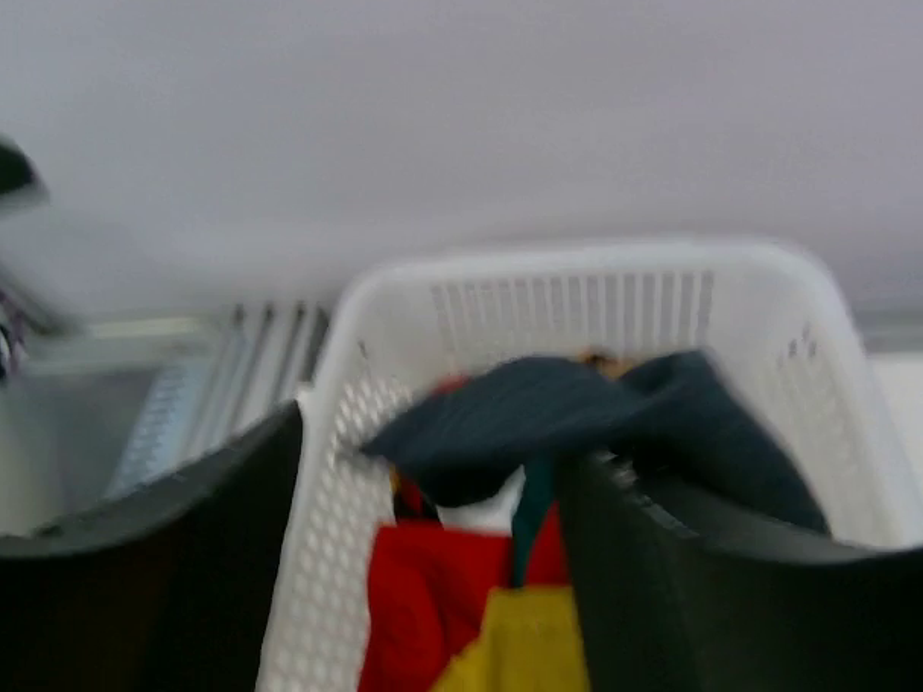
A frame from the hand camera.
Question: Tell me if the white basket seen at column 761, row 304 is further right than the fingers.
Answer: yes

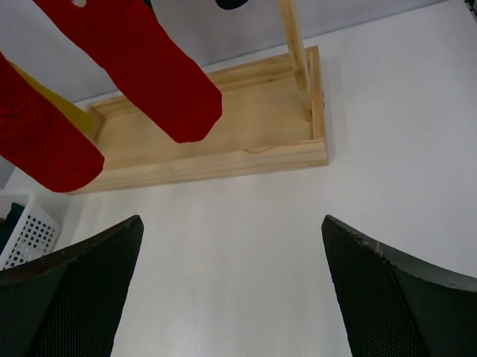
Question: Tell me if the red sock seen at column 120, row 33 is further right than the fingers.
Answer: no

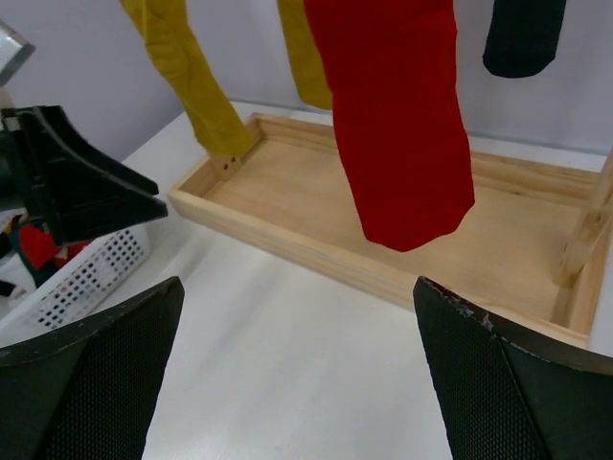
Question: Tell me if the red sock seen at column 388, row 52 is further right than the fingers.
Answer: yes

